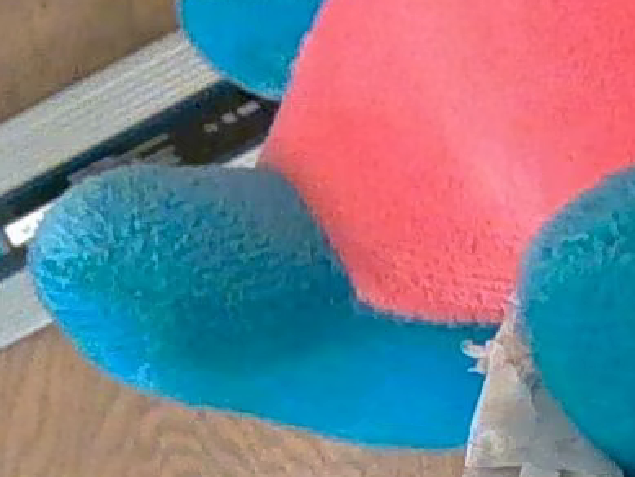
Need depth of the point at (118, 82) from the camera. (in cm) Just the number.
57.1

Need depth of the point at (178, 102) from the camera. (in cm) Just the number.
56.6

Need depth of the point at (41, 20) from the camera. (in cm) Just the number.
62.0

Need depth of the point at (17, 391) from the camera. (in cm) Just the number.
64.8

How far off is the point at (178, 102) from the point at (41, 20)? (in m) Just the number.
0.105

